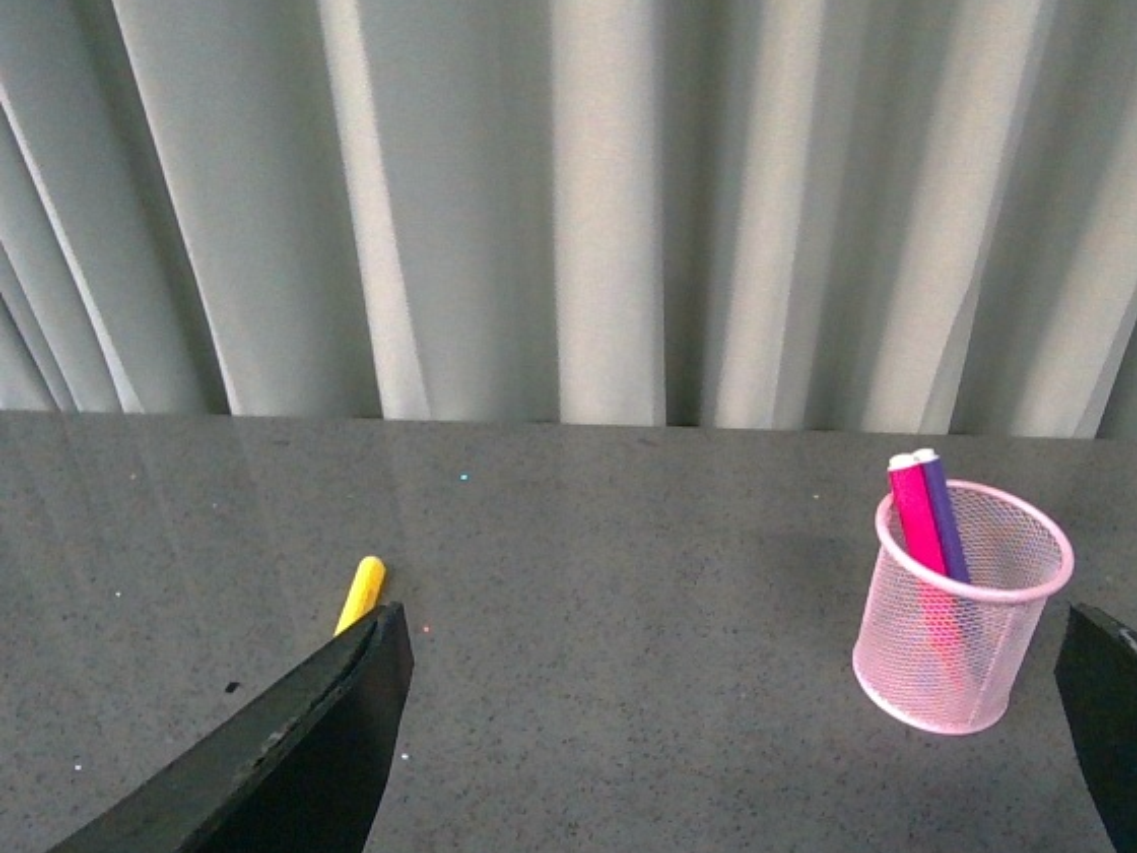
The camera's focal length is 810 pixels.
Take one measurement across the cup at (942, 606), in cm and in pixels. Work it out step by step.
Real size ≈ 12.7 cm
Edges: (891, 713), (999, 490)
Size in pixels = √((999 − 891)² + (713 − 490)²) = 248 px
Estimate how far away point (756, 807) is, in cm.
36.5
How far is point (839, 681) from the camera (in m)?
0.43
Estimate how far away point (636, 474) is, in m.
0.61
